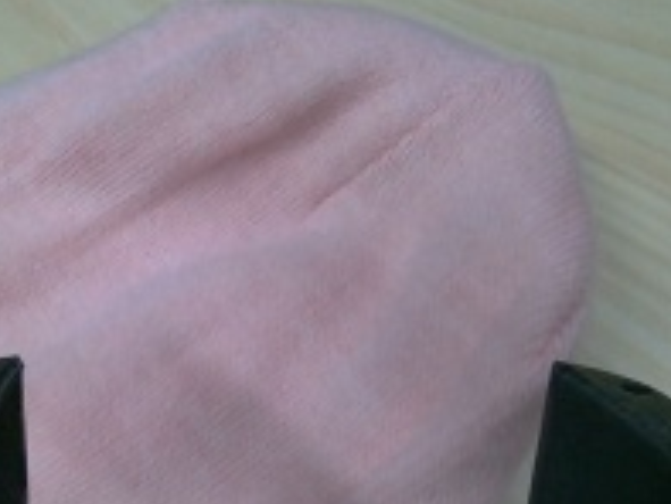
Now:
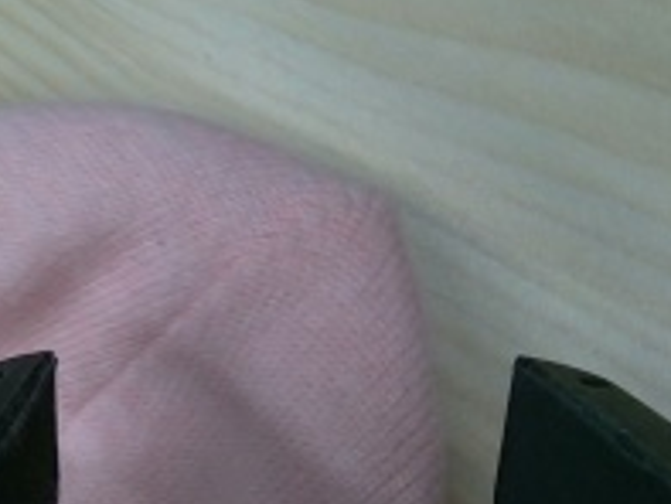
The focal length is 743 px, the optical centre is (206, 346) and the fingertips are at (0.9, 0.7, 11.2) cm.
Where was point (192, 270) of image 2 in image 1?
[423, 101]
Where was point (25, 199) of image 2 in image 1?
[314, 48]
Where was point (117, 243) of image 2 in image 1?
[374, 81]
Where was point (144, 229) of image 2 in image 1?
[396, 72]
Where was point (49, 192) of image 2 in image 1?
[331, 45]
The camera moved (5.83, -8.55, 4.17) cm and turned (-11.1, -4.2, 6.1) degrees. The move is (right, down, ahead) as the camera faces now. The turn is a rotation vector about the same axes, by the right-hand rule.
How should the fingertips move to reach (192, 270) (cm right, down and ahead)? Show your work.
Match in image 1: (423, 101)
Lens distortion: small
With the camera's turn undone = (423, 101) rotated by (11.1, 4.2, -6.1) degrees = (468, -109)
Parallax in y = -109 - 270 = -379 px
Pixels from centre = -109 - 346 = -455 px
Depth = (focal length * move down - pixels from centre * move ahead) / parallax = (743 * (-8.55) - (-455) * 4.17) / (-379) = (-6352.65 - (-1897.35)) / (-379) = -4455.3 / (-379) = 11.8 cm
Right of the camera = (x - centre x) * depth / focal length = (192 - 206) * 11.8 / 743 = -0.2 cm
Down from the camera = (y - centre y) * depth / focal length = (270 - 346) * 11.8 / 743 = -1.2 cm
Offset = (right, down, depth) - fingertips = (-0.2, -1.2, 11.8) - (0.9, 0.7, 11.2) = (-1.1, -1.9, 0.6) cm
Would closing now pinch that exact spot? maybe
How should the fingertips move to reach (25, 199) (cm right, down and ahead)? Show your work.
Match in image 1: (314, 48)
Lens distortion: small
With the camera's turn undone = (314, 48) rotated by (11.1, 4.2, -6.1) degrees = (341, -156)
Parallax in y = -156 - 199 = -355 px
Pixels from centre = -156 - 346 = -502 px
Depth = (focal length * move down - pixels from centre * move ahead) / parallax = (743 * (-8.55) - (-502) * 4.17) / (-355) = (-6352.65 - (-2093.34)) / (-355) = -4259.31 / (-355) = 12.0 cm
Right of the camera = (x - centre x) * depth / focal length = (25 - 206) * 12.0 / 743 = -2.9 cm
Down from the camera = (y - centre y) * depth / focal length = (199 - 346) * 12.0 / 743 = -2.4 cm
Offset = (right, down, depth) - fingertips = (-2.9, -2.4, 12.0) - (0.9, 0.7, 11.2) = (-3.8, -3.1, 0.8) cm
Would closing now pinch that exact spot? no
